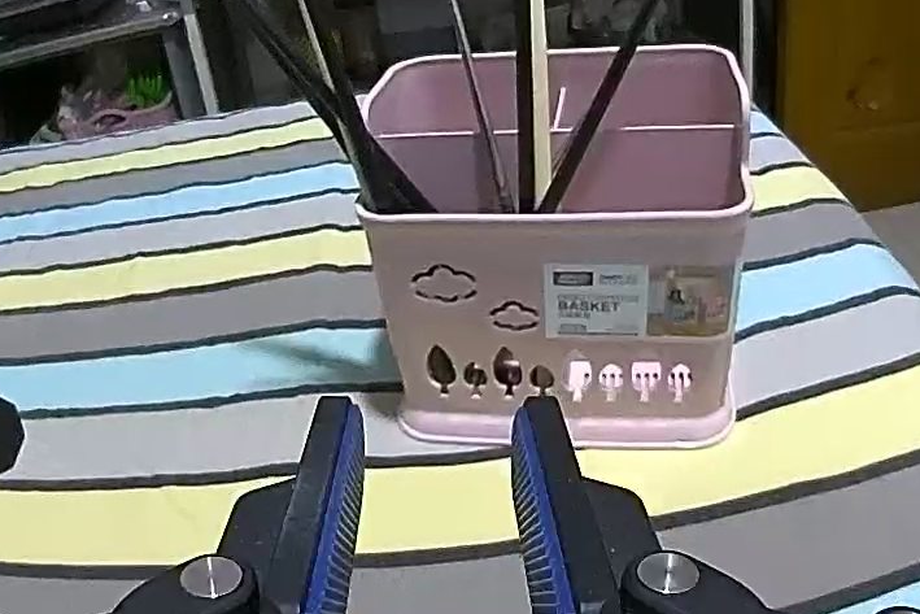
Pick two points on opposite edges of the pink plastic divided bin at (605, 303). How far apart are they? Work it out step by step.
Physical span: about 13.7 cm
Opposite edges: (370, 245), (744, 245)
Apparent span = 744 - 370 = 374 px
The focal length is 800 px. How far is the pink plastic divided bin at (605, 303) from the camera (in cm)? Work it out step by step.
Depth = focal length * physical span / apparent span = 800 * 13.7 / 374 = 29.3 cm
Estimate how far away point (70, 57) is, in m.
1.433
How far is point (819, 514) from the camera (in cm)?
26.3
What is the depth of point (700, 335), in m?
0.288
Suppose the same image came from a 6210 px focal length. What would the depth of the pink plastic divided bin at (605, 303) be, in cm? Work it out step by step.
Depth = focal length * physical span / apparent span = 6210 * 13.7 / 374 = 227.5 cm
